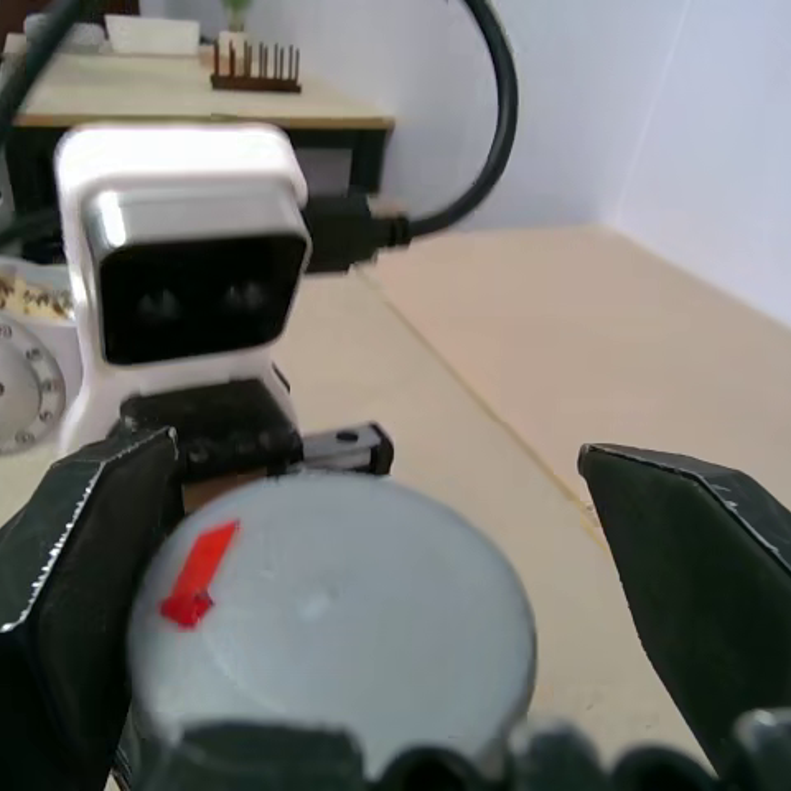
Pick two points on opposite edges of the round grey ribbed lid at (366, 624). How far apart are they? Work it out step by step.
Physical size ~ 4.7 cm
Endpoints: (142, 587), (535, 653)
Apparent size = sqrt((535 - 142)**2 + (653 - 587)**2) = 399 px
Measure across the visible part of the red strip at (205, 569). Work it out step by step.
Physical size ~ 1.5 cm
Endpoints: (176, 623), (232, 521)
Apparent size = sqrt((232 - 176)**2 + (623 - 521)**2) = 116 px
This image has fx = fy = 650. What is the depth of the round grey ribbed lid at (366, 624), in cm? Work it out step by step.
Distance = focal length * physical size / apparent size = 650 * 4.7 / 399 = 7.7 cm
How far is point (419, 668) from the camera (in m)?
0.070
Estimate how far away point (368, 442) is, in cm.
16.4
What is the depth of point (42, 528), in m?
0.065
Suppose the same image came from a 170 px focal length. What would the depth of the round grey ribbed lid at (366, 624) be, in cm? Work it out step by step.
Distance = focal length * physical size / apparent size = 170 * 4.7 / 399 = 2.0 cm
